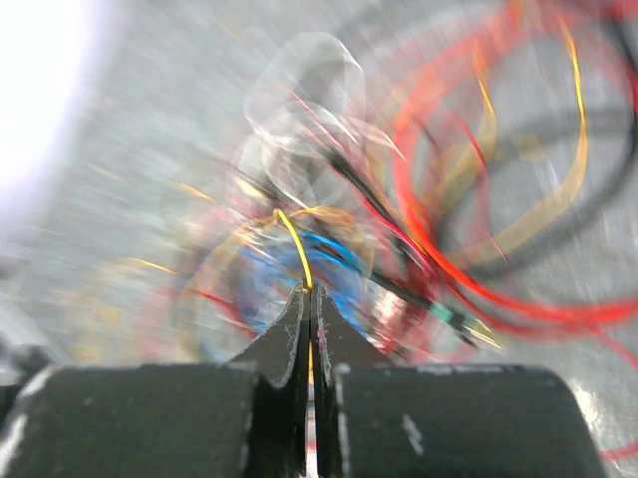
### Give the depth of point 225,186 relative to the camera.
422 mm

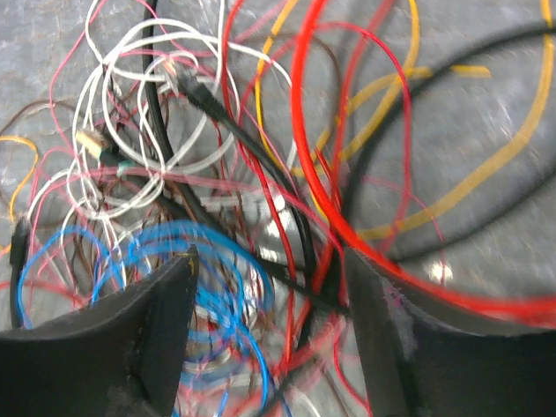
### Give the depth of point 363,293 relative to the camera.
119 mm

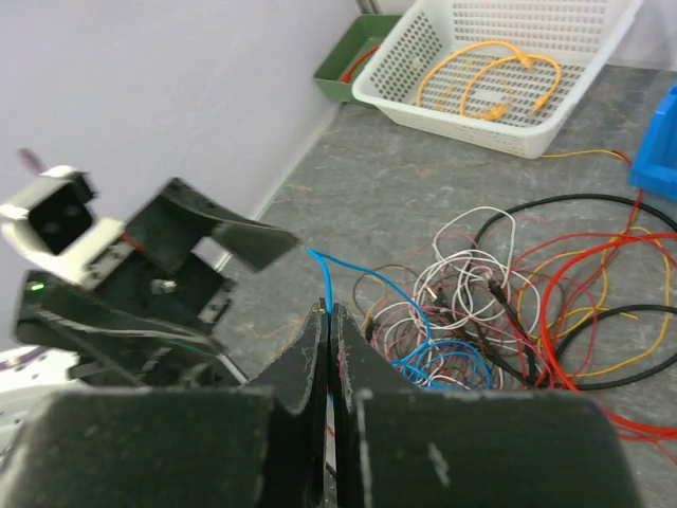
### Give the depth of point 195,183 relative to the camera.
786 mm

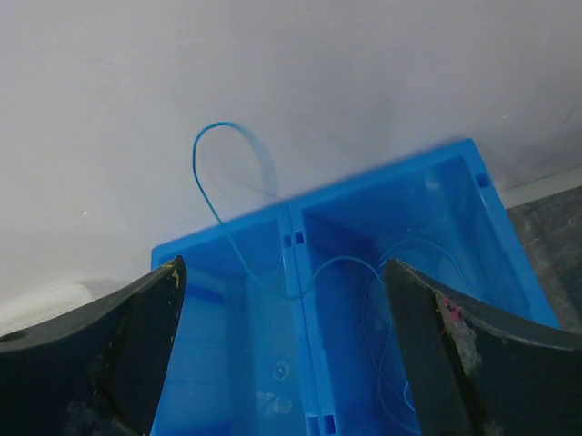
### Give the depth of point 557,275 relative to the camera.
301 mm

